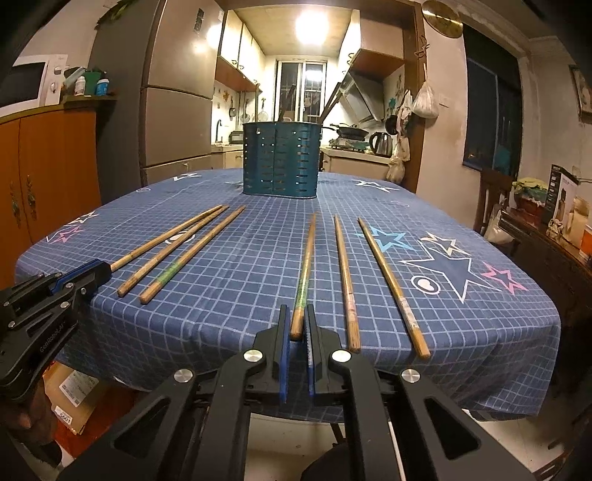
* **foreground pick, pixel column 101, row 207 vs pixel column 148, row 246:** pixel column 148, row 246
* **more remote of pixel column 313, row 106 and pixel column 359, row 229:** pixel column 313, row 106
* **depth reading for pixel column 272, row 102:** 296 centimeters
* **pixel column 205, row 192/pixel column 460, row 99 closer to camera:** pixel column 205, row 192
* **pixel column 460, row 99 → pixel column 101, row 207 length:** 193 centimeters
